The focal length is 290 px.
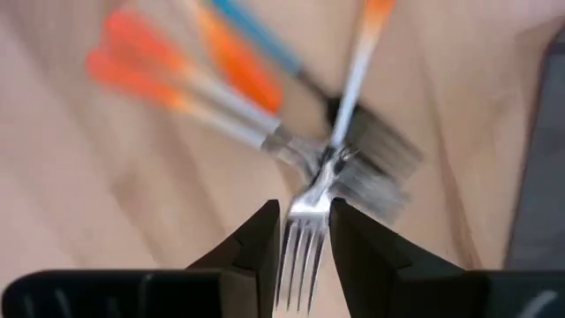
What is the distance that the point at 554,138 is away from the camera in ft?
0.508

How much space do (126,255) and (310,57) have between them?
15.5cm

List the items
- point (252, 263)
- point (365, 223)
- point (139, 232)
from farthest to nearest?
point (139, 232) > point (365, 223) > point (252, 263)

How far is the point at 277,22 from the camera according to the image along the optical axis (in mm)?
138

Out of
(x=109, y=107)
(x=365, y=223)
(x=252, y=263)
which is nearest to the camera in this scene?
(x=252, y=263)

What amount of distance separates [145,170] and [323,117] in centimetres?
10.1

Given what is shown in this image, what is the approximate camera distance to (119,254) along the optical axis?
0.171 m

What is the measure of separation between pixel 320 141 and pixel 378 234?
0.084m

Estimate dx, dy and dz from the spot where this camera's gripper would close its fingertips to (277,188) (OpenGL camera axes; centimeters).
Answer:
(-1.2, 0.3, -5.3)

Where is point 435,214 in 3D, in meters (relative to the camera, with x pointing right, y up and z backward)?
(0.092, -0.032, -0.170)

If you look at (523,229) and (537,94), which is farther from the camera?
(523,229)

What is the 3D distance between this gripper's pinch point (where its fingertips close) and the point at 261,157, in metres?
0.056

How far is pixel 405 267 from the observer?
0.060 meters

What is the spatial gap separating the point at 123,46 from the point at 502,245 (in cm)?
24.4

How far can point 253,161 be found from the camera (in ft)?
0.516

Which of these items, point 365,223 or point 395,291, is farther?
point 365,223

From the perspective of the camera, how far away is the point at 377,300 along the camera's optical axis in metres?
0.070

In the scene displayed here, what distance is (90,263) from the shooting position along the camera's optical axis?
17.1 centimetres

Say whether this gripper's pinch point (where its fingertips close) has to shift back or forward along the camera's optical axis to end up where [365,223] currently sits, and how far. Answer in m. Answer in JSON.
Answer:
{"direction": "back", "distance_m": 0.026}

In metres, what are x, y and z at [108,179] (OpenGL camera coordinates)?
(-0.095, -0.010, -0.157)

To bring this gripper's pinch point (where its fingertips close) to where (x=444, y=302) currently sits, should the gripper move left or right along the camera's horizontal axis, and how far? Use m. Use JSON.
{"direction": "right", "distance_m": 0.016}

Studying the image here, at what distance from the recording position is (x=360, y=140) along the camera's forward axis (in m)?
0.155

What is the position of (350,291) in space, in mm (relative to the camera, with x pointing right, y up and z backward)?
(22, -40, -88)

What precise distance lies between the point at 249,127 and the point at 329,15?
68mm

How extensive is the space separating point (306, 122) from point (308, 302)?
0.384 ft

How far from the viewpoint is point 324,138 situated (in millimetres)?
154

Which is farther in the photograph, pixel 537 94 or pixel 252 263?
pixel 537 94
